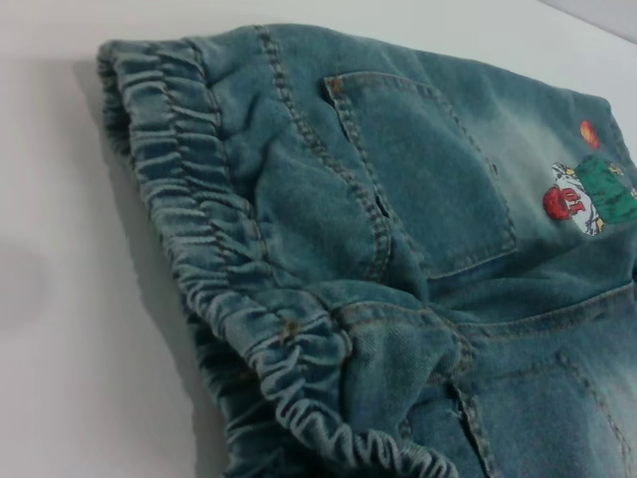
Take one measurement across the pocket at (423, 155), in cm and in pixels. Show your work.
Physical size ~ 12.3 cm
Edges: (379, 73), (481, 263)
Size in the image = sqrt((481 - 379)**2 + (263 - 73)**2) = 216 px
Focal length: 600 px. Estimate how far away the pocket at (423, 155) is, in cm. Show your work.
Distance from the camera = focal length * physical size / size in the image = 600 * 12.3 / 216 = 34.2 cm
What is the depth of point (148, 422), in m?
0.209
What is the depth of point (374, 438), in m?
0.209
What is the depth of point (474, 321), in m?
0.281
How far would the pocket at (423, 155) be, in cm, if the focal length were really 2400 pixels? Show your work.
Distance from the camera = focal length * physical size / size in the image = 2400 * 12.3 / 216 = 136.7 cm
